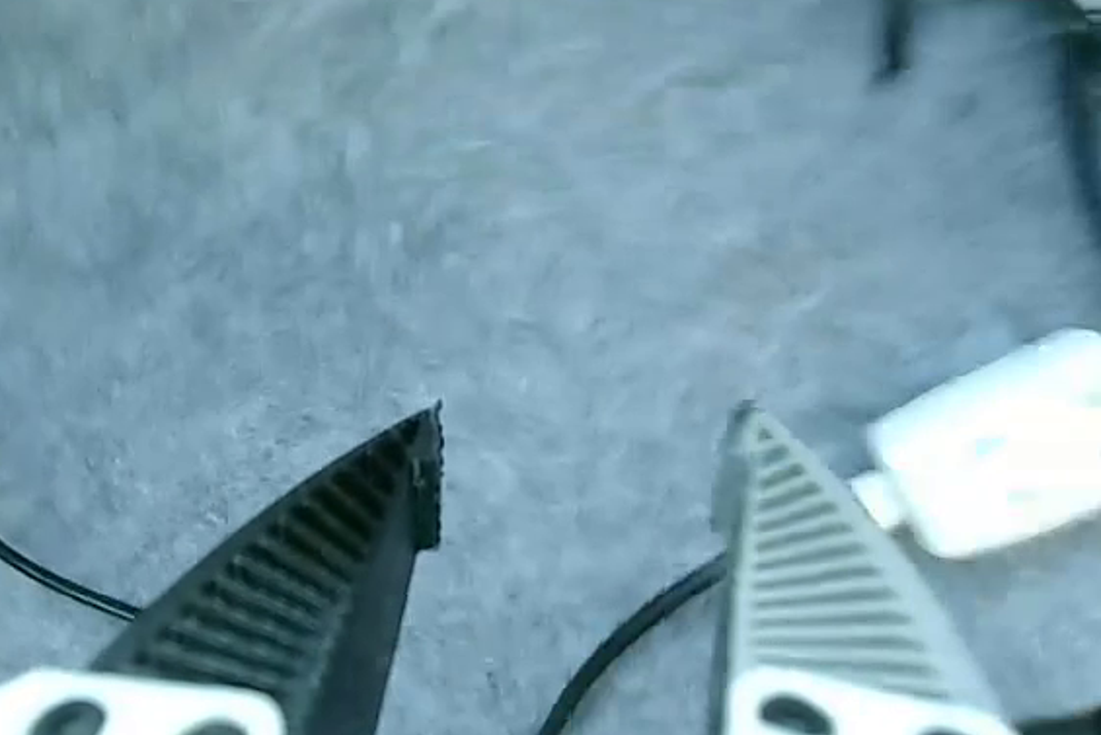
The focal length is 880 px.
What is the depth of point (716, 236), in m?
0.191
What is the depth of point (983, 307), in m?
0.183
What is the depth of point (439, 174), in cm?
20.2
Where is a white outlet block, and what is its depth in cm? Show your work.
Position in the image: (1002, 441)
Endpoints: (961, 377), (1030, 536)
Size in pixels = sqrt((1030 - 961)^2 + (536 - 377)^2) = 173 px
Physical size ≈ 3.3 cm
Depth = focal length * physical size / size in pixels = 880 * 3.3 / 173 = 16.8 cm
